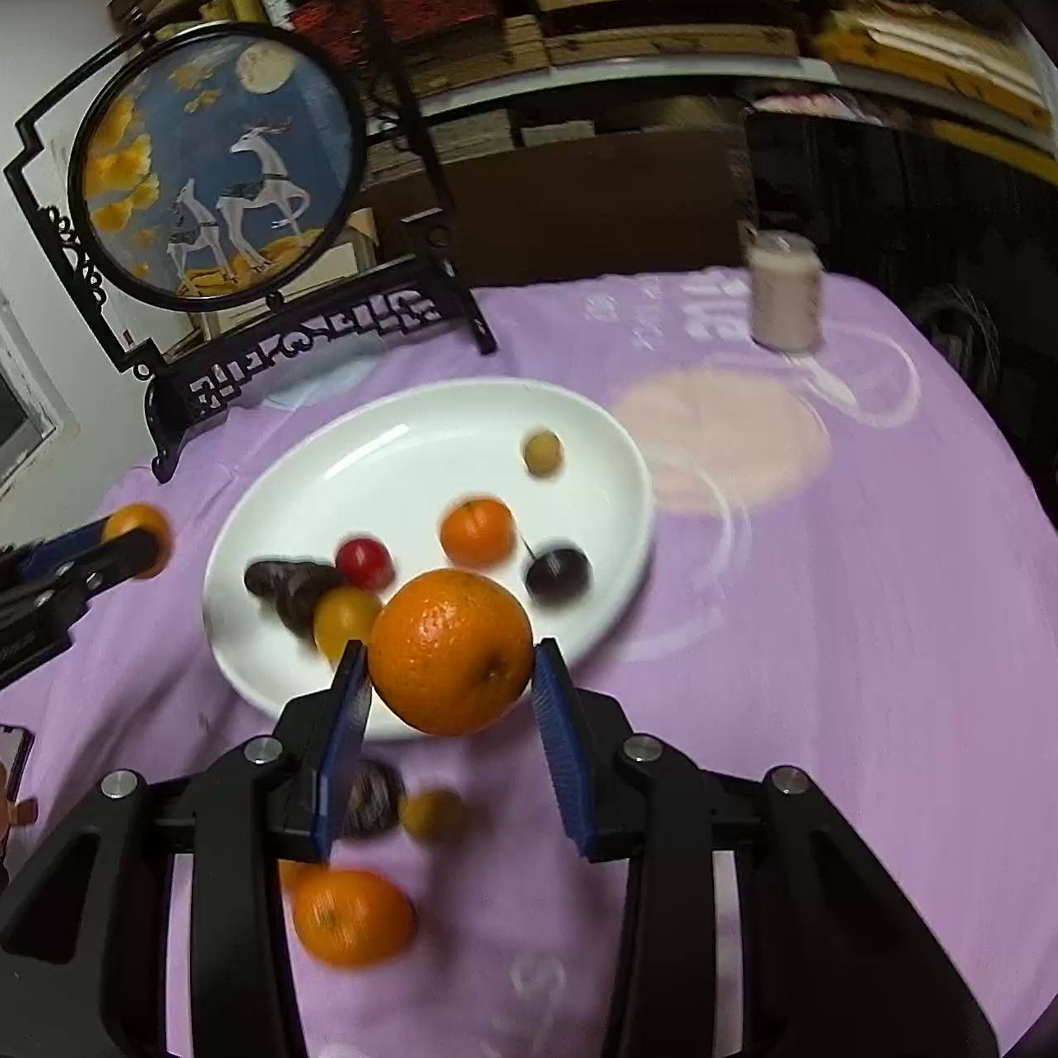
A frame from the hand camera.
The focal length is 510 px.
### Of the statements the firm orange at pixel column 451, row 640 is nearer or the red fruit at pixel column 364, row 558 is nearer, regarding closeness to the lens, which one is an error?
The red fruit is nearer

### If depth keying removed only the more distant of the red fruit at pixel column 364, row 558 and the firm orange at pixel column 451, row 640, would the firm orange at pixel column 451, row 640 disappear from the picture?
No

